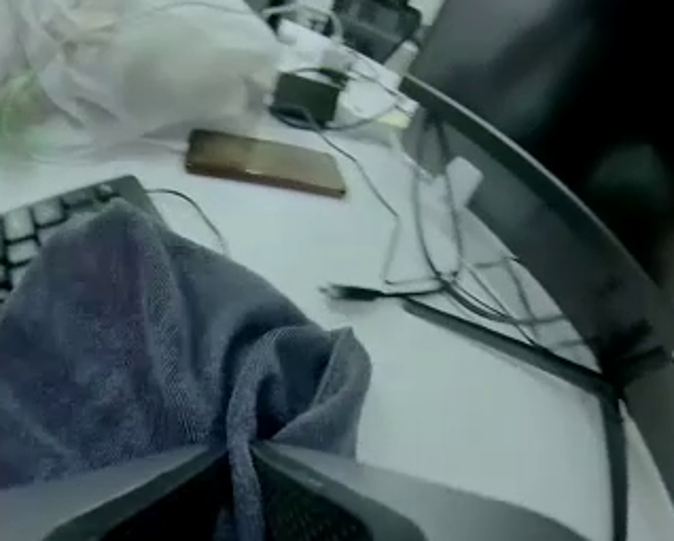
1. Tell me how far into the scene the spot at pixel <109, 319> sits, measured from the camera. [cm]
10.7
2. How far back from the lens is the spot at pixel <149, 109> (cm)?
22.3
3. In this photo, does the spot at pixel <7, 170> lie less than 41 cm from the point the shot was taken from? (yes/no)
Yes
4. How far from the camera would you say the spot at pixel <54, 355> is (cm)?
9.5
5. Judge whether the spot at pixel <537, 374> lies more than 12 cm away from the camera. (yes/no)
Yes
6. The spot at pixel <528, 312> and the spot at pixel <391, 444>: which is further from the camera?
spot at pixel <528, 312>
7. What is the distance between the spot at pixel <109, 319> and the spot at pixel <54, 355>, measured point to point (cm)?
3.0
